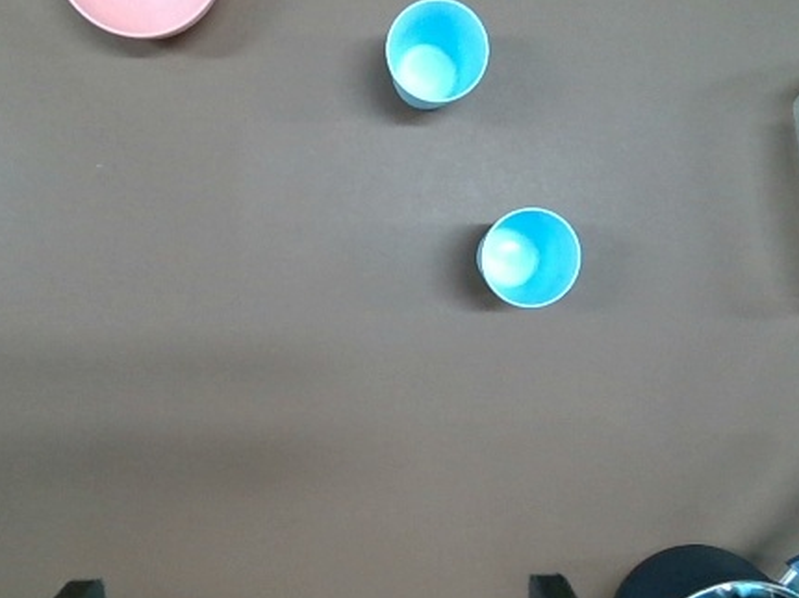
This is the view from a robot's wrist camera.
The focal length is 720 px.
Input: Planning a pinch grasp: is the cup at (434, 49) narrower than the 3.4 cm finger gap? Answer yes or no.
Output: No
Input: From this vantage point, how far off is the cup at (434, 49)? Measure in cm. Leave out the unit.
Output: 60.7
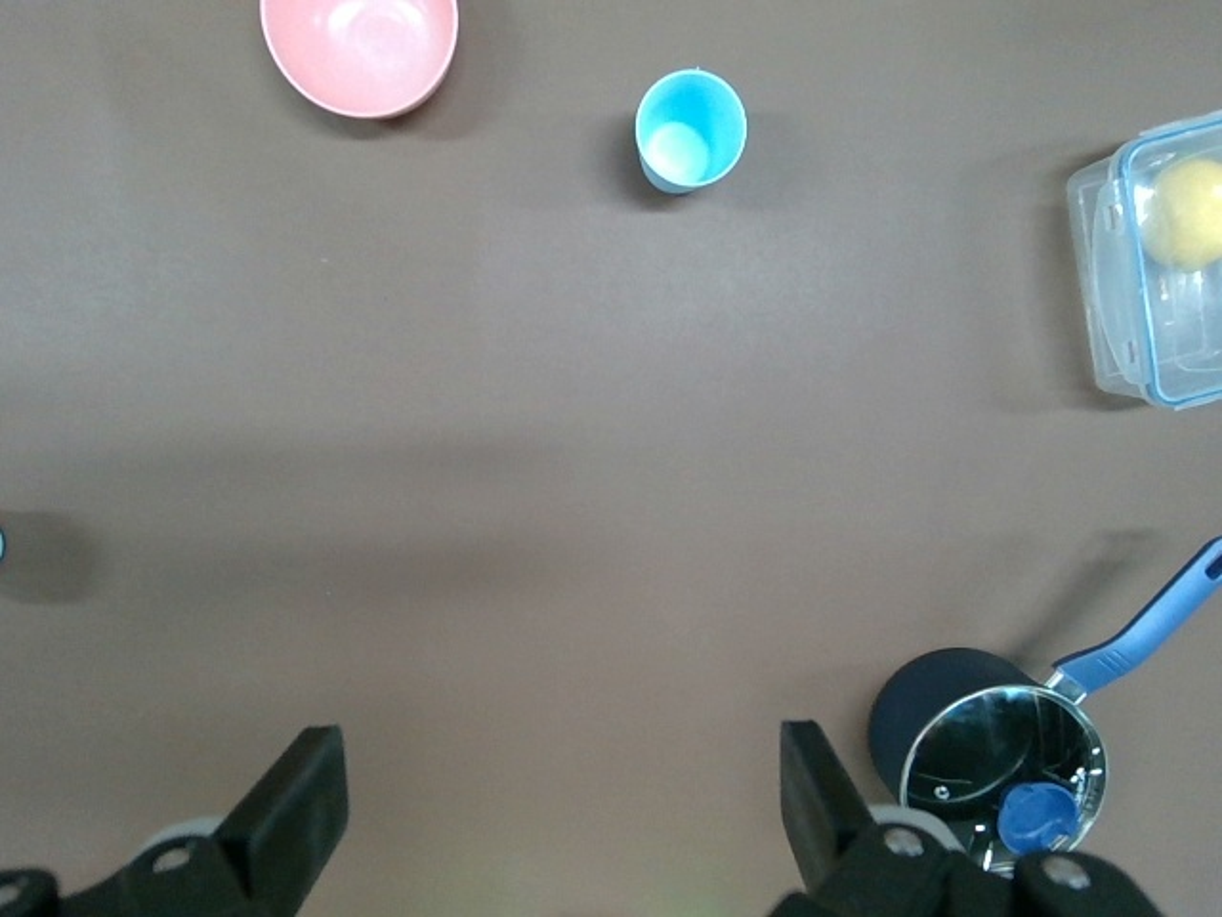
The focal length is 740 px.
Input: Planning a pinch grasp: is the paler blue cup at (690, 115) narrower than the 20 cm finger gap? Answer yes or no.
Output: Yes
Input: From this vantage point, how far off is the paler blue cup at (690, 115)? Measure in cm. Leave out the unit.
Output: 56.5
